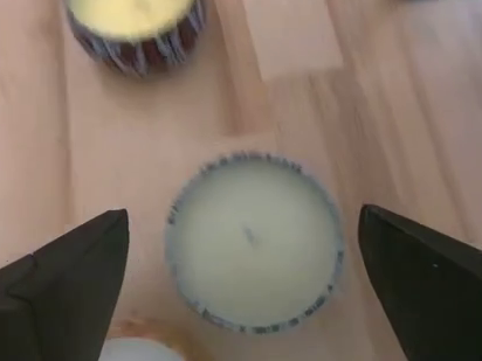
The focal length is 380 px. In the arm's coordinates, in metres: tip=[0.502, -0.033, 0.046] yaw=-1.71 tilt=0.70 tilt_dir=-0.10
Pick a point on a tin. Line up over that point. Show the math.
Tin: pixel (252, 240)
Going straight down, the gripper lands at: (243, 233)
Gap right in the image ≈ 0.003 m
Gap up in the image ≈ -0.003 m
Image right, in the arm's axes = (cos(yaw), sin(yaw)) = (cos(-1.71), sin(-1.71)) = (-0.139, -0.990)
Image up, in the arm's axes = (-sin(yaw), cos(yaw)) = (0.990, -0.139)
Move = gap right × image right + gap up × image up = 0.003 × (-0.139, -0.990) + (-0.003) × (0.990, -0.139) = (-0.003, -0.003) m
Target = tip + move = (0.502, -0.033) + (-0.003, -0.003) = (0.499, -0.036) m
Length of the move = √((-0.003)² + (-0.003)²) = 0.004 m
Lined up to begin with (within 0.02 m)? 0.004 < 0.02, so yes
